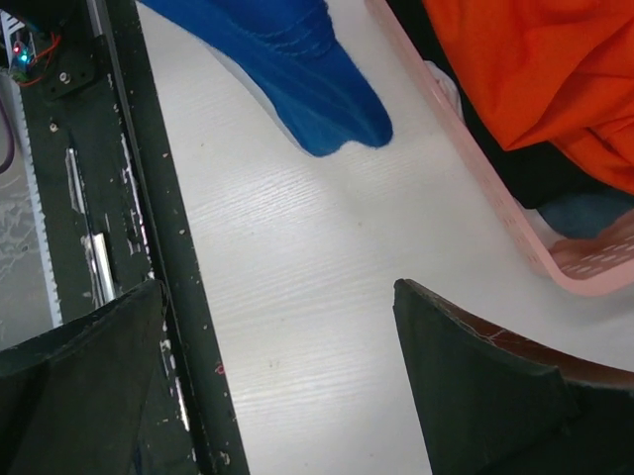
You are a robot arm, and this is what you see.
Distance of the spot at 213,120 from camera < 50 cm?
Yep.

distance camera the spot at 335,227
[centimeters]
Approx. 36.3 cm.

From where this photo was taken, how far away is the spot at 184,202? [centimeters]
Approx. 39.8 cm.

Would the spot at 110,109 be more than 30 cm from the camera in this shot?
Yep.

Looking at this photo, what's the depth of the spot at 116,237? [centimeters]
Approx. 40.8 cm.

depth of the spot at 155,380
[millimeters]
Approx. 386 mm.

